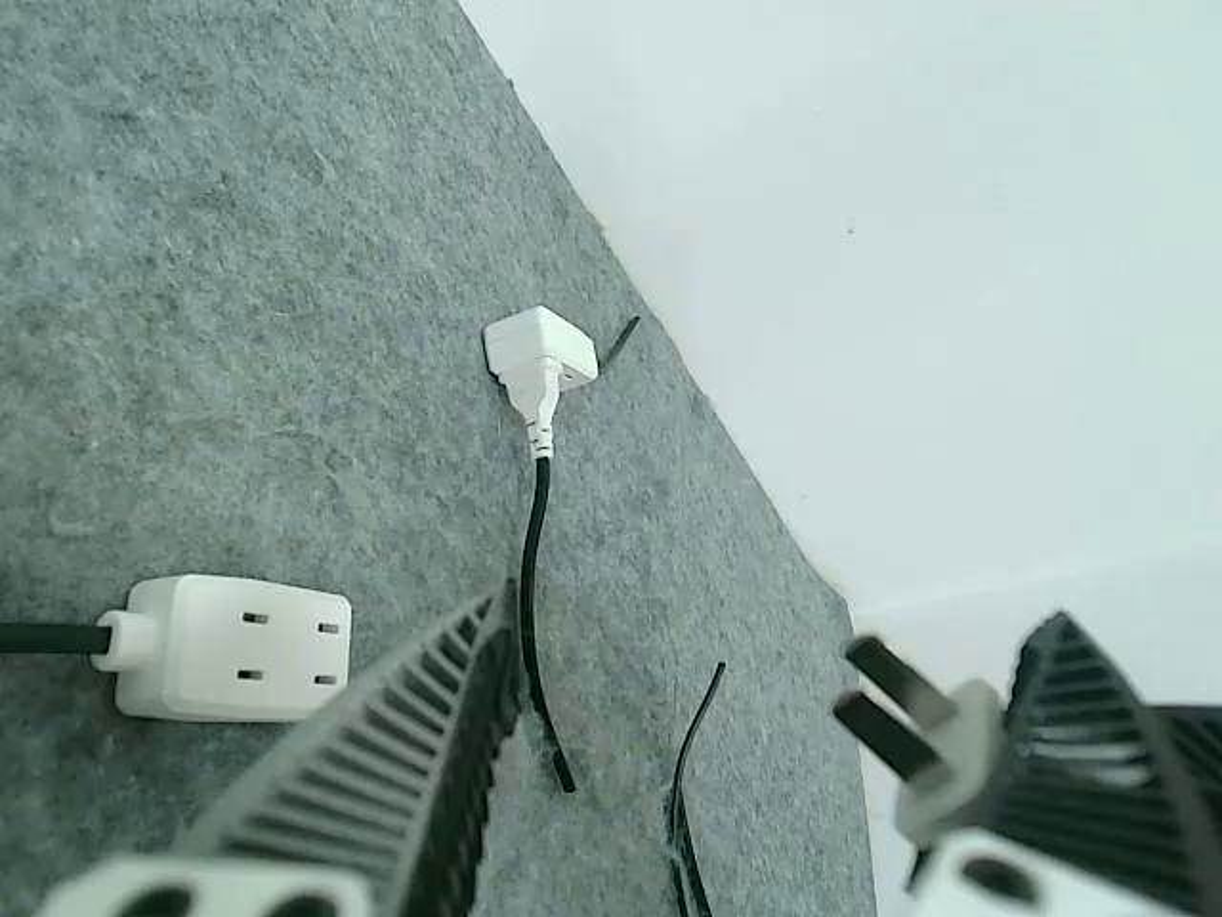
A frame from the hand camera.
Q1. Jaw opening for the outlet socket at 241,648? [cm]
A1. 2.9 cm

Q2. Distance of the outlet socket at 241,648 from the lens? [cm]
A2. 18.1 cm

Q3. I need the length of the outlet socket at 241,648. [cm]
A3. 5.2 cm

